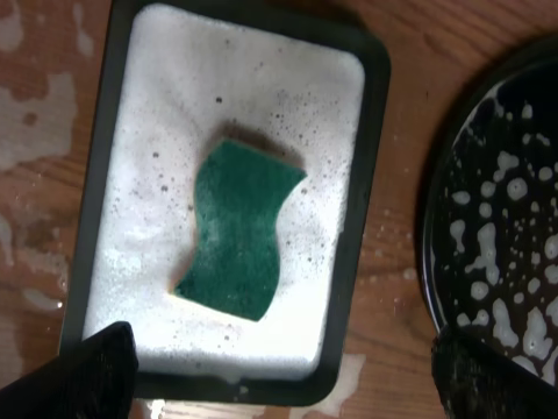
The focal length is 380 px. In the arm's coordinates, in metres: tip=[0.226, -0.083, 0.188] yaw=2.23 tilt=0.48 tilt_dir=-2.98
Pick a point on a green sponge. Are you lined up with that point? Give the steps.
Green sponge: at (244, 184)
Spot straight below the gripper: (224, 248)
Offset right in the image ≈ 0.013 m
Offset up in the image ≈ 0.044 m
Image right, in the arm's axes = (cos(yaw), sin(yaw)) = (cos(2.23), sin(2.23)) = (-0.612, 0.790)
Image up, in the arm's axes = (-sin(yaw), cos(yaw)) = (-0.790, -0.612)
Move = offset right × image right + offset up × image up = 0.013 × (-0.612, 0.790) + 0.044 × (-0.790, -0.612) = (-0.043, -0.017) m
Target = tip + move = (0.226, -0.083) + (-0.043, -0.017) = (0.183, -0.100) m
Length of the move = √((-0.043)² + (-0.017)²) = 0.046 m
Lined up (within 0.02 m)? 0.046 ≥ 0.02, so no
